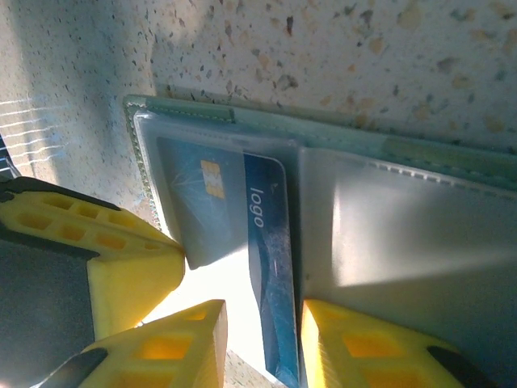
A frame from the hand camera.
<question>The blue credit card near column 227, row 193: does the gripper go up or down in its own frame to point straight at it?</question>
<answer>up</answer>
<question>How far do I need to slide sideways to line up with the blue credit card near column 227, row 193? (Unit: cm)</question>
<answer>left by 1.1</answer>
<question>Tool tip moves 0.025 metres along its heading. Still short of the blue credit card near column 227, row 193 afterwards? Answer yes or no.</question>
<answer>No.</answer>
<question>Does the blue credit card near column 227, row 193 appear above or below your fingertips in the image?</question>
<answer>Above.</answer>
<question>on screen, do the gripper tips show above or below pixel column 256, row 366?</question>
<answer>Above.</answer>
